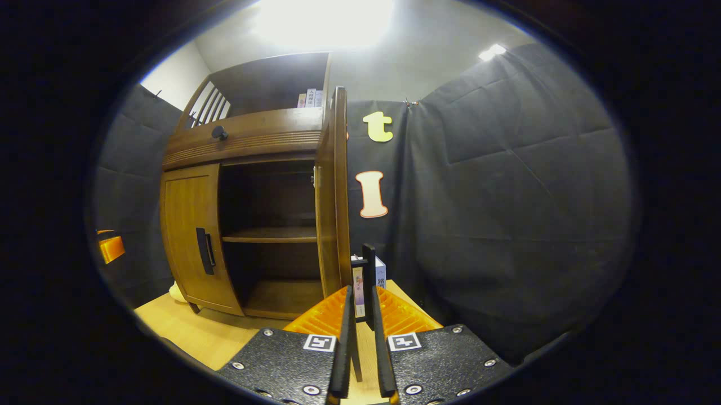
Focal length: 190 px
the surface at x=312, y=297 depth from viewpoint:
551 millimetres
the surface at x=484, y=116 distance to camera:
567 millimetres
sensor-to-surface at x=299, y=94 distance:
707 millimetres
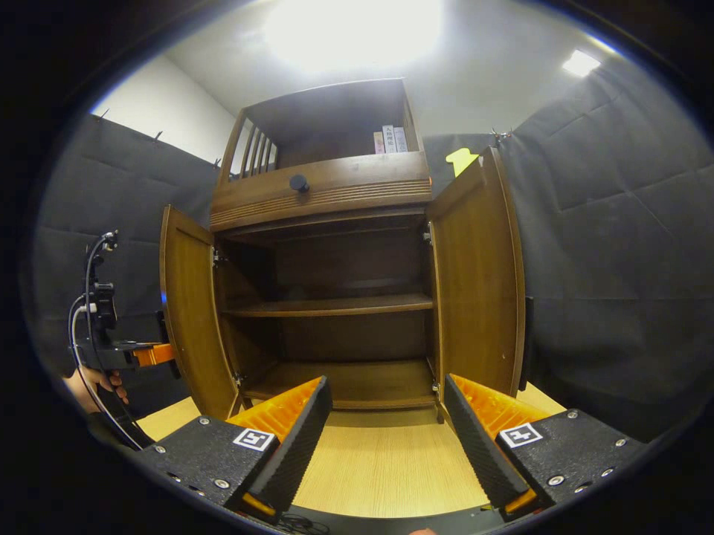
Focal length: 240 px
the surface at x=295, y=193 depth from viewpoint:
517 millimetres
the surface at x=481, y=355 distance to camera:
279 millimetres
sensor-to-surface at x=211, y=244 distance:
532 millimetres
